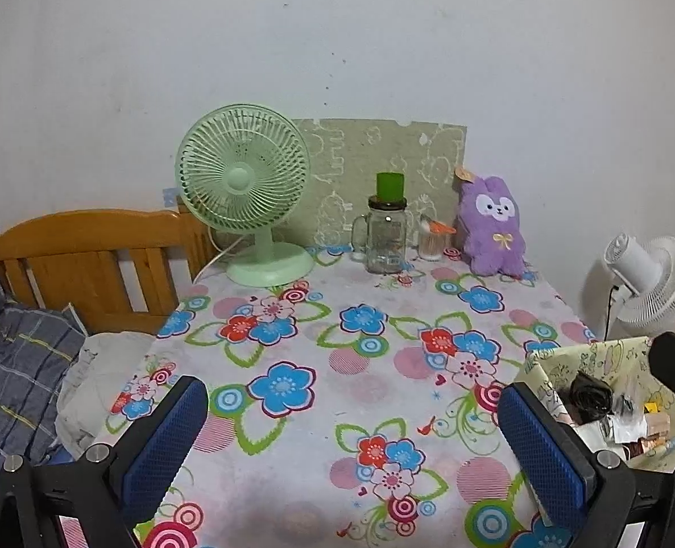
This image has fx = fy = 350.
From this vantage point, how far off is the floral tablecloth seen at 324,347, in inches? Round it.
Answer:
19 inches
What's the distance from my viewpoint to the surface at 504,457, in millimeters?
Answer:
294 millimeters
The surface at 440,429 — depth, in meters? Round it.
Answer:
0.34 meters
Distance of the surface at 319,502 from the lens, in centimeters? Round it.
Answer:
27 centimeters
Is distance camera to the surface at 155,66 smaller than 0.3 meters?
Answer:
No
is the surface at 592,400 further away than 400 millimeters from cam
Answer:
No
